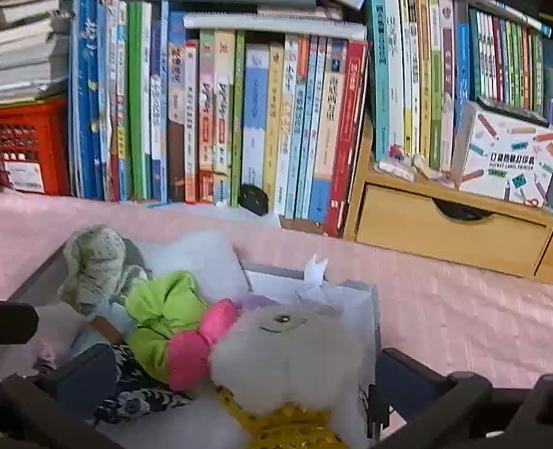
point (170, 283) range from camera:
29.4cm.
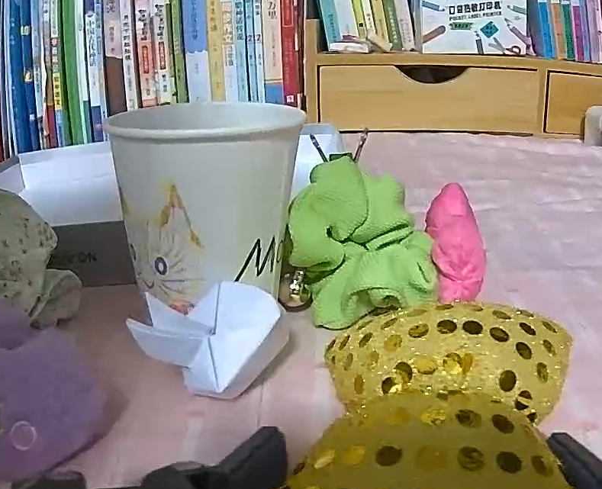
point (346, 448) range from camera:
11.0cm.
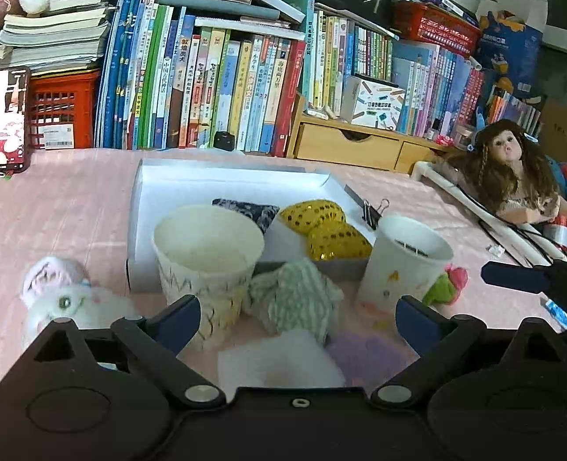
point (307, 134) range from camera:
60.3cm.
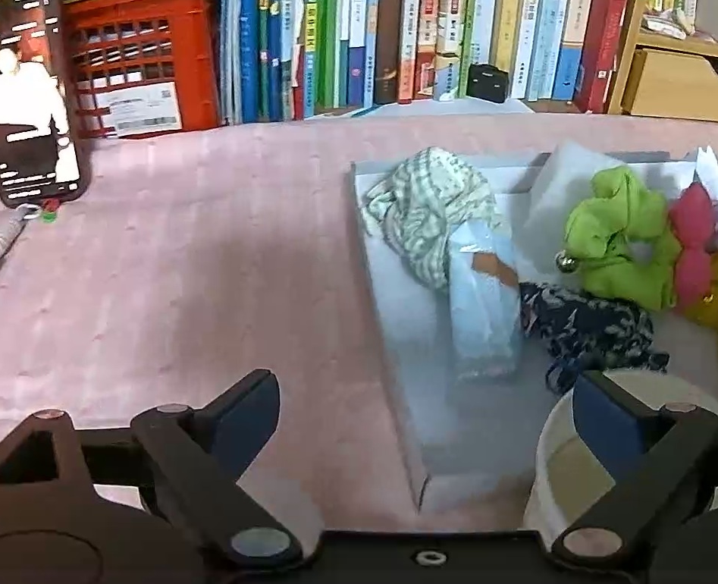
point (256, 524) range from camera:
6.7cm.
